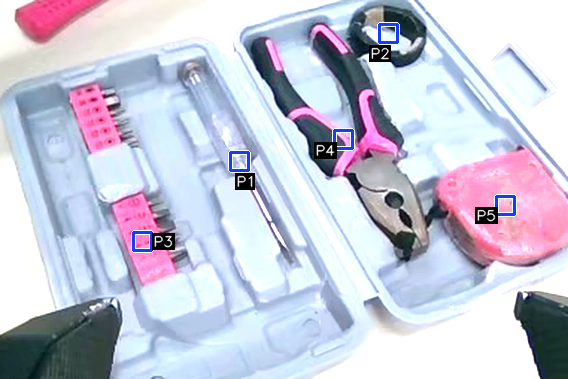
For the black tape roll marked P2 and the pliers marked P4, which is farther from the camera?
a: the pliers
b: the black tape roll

b

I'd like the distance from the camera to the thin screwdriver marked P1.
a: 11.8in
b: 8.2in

a

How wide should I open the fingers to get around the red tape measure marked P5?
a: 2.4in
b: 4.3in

a

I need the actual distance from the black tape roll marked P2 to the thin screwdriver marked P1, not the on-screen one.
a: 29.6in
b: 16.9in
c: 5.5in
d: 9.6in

c

